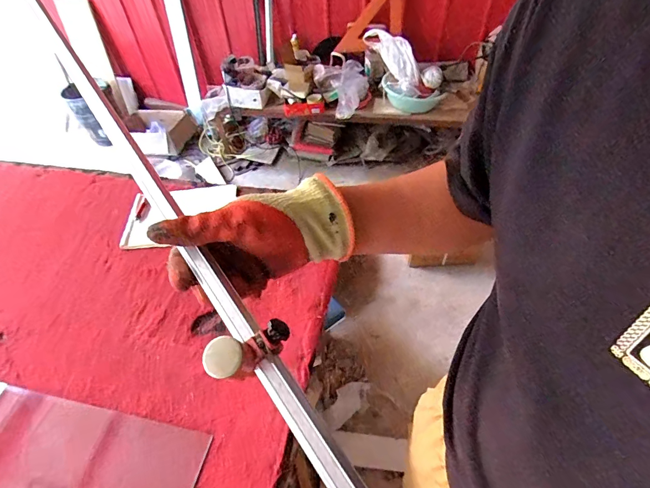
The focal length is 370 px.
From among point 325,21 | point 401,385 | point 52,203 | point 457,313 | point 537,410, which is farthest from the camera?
point 325,21

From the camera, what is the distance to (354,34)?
2239 millimetres

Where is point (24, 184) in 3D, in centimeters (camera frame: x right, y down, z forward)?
(-89.2, -17.7, 108.4)

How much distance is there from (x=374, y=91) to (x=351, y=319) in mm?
1353

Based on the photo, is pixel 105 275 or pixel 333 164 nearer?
pixel 105 275

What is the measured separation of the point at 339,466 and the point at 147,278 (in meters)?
0.638

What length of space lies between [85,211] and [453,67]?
2.035 meters

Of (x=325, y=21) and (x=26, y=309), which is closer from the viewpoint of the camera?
(x=26, y=309)

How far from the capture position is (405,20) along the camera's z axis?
195.0cm

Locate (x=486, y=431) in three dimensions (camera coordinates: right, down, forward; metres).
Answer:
(0.129, 0.150, 0.292)

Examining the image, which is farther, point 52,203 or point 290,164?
point 290,164

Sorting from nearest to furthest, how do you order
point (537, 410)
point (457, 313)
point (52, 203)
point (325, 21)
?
point (537, 410)
point (52, 203)
point (457, 313)
point (325, 21)

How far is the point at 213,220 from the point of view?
324 millimetres

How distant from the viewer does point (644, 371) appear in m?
0.188

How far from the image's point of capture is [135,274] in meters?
0.779

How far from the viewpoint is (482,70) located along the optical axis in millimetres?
2104

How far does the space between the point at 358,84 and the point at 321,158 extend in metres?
0.511

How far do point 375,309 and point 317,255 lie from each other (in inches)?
50.31

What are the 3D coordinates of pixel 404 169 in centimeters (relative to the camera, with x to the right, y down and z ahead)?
(53.6, -50.3, 246.4)

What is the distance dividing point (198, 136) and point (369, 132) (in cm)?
127.4

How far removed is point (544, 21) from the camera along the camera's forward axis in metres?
0.229

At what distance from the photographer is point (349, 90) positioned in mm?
2107

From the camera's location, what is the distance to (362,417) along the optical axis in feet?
4.324
